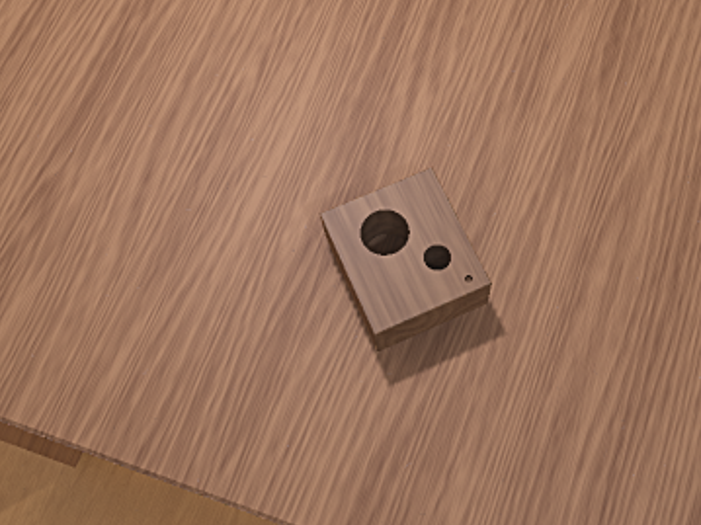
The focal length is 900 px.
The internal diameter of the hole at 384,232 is 1.0 in.
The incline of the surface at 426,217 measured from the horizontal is 0 deg.
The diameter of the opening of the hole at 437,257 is 0.6 in.
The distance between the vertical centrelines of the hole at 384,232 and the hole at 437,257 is 1.2 in.
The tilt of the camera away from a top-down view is 21 deg.
